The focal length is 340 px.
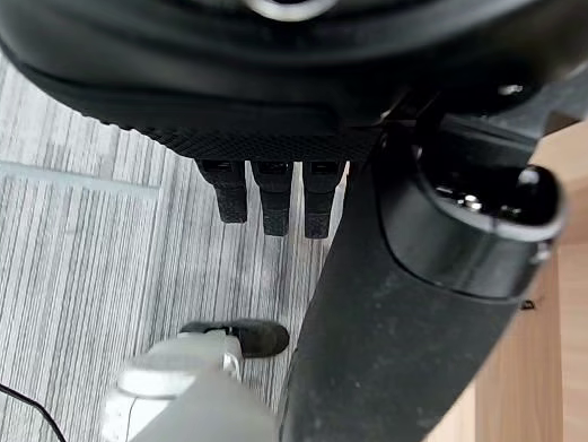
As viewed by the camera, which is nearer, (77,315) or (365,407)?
(365,407)

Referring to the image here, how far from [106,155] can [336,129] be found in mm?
597

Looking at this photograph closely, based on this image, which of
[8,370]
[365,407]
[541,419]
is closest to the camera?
[365,407]

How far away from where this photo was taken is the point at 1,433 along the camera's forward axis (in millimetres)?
487

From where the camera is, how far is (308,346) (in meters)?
0.078

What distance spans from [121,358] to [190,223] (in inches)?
9.05

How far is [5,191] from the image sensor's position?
52.5 centimetres

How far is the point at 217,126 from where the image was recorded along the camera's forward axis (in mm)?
65

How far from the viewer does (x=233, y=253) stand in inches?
23.94

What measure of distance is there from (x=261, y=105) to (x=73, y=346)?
0.601 m

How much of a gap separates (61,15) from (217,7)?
0.067ft

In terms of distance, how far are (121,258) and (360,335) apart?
57.0 cm

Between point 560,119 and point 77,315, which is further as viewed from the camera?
point 77,315

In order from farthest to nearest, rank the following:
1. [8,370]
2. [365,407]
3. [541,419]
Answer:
1. [541,419]
2. [8,370]
3. [365,407]

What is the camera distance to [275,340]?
58.1 cm

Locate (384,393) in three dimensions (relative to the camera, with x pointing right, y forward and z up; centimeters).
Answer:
(1.7, 6.6, -3.3)

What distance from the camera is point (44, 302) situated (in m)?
0.522

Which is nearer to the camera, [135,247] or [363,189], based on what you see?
[363,189]

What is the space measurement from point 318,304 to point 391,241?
2.7 cm

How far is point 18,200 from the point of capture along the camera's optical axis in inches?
20.79

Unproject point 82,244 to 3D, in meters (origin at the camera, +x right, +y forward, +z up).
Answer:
(-0.322, 0.545, -0.037)

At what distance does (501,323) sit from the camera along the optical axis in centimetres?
5.8

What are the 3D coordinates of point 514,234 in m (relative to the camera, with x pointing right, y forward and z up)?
(0.032, 0.050, -0.002)
